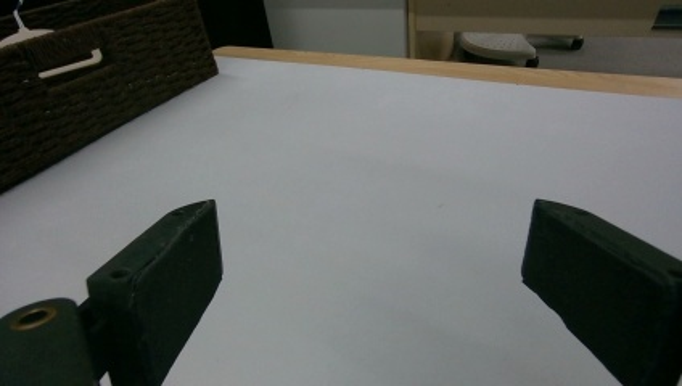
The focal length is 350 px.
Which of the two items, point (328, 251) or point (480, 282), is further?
point (328, 251)

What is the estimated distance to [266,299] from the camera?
227mm

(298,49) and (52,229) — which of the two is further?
(298,49)

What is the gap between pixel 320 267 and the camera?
240mm

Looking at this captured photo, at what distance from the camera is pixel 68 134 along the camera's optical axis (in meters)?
0.40

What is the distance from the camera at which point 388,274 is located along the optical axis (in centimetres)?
22.9

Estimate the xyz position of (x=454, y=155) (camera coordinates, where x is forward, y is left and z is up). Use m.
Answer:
(0.312, -0.103, 0.035)

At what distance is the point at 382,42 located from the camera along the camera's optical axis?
5.018 ft

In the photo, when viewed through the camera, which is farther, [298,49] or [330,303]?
[298,49]

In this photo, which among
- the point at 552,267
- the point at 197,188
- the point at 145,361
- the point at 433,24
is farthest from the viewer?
the point at 433,24

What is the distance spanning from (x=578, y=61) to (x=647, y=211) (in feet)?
6.04

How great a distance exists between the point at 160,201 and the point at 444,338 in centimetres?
27.0

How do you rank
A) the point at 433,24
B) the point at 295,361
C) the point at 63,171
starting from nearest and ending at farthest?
1. the point at 295,361
2. the point at 63,171
3. the point at 433,24

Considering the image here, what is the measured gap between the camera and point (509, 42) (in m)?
1.70

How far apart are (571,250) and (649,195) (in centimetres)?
23.2

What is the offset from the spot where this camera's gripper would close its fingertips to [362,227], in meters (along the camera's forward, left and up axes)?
(0.151, -0.008, -0.017)

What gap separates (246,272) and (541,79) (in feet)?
1.34

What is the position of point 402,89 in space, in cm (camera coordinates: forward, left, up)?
(42.2, -7.7, 12.7)

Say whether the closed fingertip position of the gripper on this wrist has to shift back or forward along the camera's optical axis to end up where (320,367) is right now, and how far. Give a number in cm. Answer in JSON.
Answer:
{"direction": "forward", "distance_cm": 7.7}

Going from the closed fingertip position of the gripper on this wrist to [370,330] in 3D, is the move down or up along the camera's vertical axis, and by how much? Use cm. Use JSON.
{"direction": "down", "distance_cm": 7.1}

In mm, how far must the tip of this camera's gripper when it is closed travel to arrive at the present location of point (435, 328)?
117

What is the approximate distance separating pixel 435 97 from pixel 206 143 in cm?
26.3

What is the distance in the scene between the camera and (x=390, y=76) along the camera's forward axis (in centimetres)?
45.6

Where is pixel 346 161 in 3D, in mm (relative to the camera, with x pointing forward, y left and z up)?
(329, -7, 30)

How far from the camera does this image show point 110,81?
0.43m

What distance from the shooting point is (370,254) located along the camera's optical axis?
0.796 ft

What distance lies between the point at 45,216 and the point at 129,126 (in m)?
0.17
